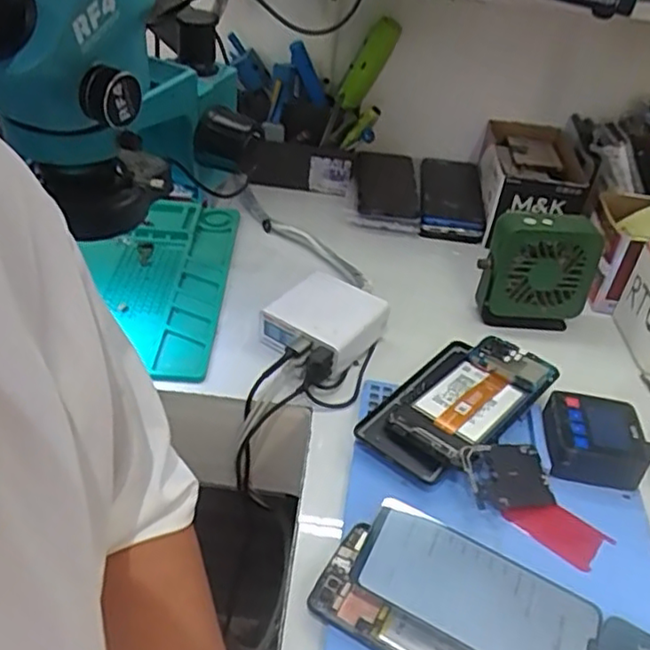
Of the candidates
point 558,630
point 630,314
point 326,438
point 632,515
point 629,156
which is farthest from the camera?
point 629,156

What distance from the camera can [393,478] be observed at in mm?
477

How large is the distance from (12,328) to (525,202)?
0.589 metres

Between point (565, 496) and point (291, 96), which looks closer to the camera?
point (565, 496)

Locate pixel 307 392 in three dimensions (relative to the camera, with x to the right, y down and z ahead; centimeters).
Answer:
(-1.4, 5.6, 53.9)

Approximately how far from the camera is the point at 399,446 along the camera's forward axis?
48.6 centimetres

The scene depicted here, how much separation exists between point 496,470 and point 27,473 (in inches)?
13.39

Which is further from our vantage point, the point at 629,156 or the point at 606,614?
the point at 629,156

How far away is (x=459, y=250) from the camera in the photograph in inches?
30.67

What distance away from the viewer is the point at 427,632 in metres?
0.378

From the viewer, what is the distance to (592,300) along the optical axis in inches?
26.91

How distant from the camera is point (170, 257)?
70.2cm

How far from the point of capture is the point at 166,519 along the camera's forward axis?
38.4 cm

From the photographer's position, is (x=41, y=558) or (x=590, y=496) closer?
(x=41, y=558)

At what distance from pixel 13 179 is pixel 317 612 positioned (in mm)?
290

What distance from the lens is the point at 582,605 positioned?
15.92 inches

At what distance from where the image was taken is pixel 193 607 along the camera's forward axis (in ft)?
1.140

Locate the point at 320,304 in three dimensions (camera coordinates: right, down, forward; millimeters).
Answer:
(-4, -19, 585)

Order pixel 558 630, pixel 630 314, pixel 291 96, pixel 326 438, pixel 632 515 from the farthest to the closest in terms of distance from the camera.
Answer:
pixel 291 96 → pixel 630 314 → pixel 326 438 → pixel 632 515 → pixel 558 630

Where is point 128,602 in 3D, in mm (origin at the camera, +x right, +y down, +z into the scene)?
(-103, 145, 339)

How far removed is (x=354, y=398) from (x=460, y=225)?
1.006 feet

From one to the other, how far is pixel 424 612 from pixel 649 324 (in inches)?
14.73

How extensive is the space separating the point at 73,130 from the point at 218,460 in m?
0.296
